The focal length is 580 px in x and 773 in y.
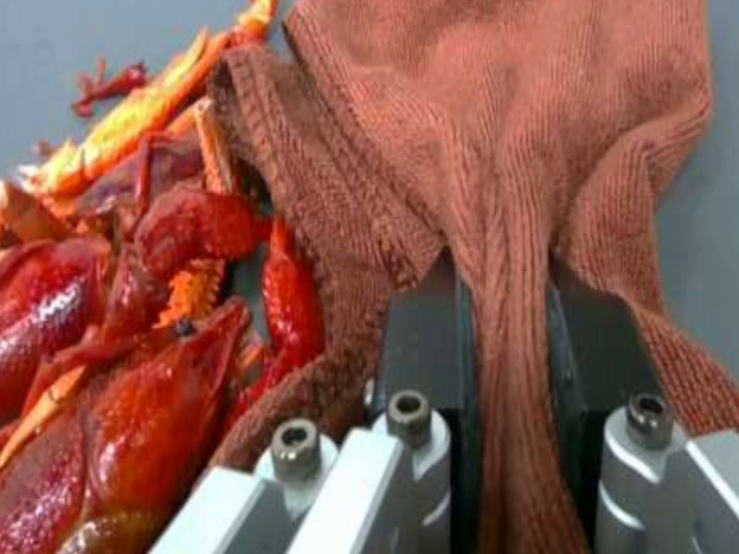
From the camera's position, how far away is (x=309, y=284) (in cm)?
14.7

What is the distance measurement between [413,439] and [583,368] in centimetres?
3.0

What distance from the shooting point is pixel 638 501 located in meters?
0.078

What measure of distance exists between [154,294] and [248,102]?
4.5 centimetres

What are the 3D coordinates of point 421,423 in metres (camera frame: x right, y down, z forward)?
(0.008, 0.016, 0.082)

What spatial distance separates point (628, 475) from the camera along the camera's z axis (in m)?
0.078

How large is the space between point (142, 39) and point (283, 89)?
0.123 metres

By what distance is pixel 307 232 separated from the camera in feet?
0.486

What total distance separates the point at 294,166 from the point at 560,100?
2.77 inches

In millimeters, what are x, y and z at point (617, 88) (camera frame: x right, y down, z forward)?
(69, -39, 151)

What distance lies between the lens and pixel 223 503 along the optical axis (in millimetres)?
75

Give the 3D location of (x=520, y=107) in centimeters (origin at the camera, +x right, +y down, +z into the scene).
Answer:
(3.9, -3.3, 14.6)

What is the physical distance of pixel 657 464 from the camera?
0.076 meters

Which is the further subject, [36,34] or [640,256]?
[36,34]

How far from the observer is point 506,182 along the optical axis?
0.128 m

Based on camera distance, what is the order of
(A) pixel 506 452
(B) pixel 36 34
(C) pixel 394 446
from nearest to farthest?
(C) pixel 394 446 → (A) pixel 506 452 → (B) pixel 36 34

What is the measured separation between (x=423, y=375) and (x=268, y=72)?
3.74 inches

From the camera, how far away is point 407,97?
0.148m

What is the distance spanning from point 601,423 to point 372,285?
69 mm

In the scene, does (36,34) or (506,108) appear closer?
(506,108)

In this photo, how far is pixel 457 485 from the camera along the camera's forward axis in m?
0.090

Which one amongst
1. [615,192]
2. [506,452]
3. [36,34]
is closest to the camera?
[506,452]
